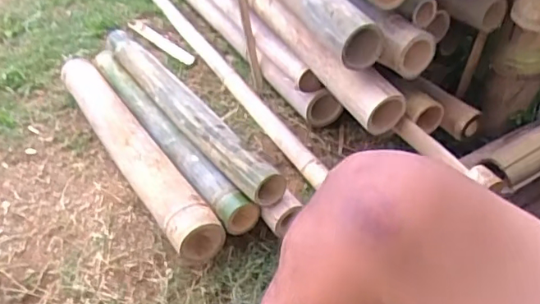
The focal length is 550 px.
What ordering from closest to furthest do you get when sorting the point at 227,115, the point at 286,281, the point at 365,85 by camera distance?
the point at 286,281 < the point at 365,85 < the point at 227,115

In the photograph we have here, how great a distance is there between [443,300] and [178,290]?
0.531m

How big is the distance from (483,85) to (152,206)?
61.8 cm

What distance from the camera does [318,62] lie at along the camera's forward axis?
2.925 feet

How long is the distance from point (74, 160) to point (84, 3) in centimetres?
86.2

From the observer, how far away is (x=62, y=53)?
1416 mm

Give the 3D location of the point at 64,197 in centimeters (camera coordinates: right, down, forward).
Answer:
(-36.4, 8.1, 97.1)

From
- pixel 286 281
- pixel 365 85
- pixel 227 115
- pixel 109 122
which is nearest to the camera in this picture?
pixel 286 281

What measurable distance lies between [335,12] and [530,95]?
41.7 cm

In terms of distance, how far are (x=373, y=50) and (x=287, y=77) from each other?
30.9cm

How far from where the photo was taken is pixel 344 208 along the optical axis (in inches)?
14.94

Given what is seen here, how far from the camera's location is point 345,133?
106.6 centimetres

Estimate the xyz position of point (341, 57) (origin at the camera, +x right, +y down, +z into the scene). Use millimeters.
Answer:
(102, -134, 775)

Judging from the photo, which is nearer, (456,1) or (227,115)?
(456,1)

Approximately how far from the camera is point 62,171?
103.4 centimetres

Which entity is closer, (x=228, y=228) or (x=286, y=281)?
(x=286, y=281)

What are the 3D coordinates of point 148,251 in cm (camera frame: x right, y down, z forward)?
(-19.5, 15.9, 87.9)

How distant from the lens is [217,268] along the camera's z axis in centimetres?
84.8

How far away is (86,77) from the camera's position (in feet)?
3.916

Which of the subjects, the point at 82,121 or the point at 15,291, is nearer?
the point at 15,291

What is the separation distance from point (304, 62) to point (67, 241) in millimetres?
499

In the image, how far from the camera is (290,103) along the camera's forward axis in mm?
1108

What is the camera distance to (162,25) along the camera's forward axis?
151.7 centimetres
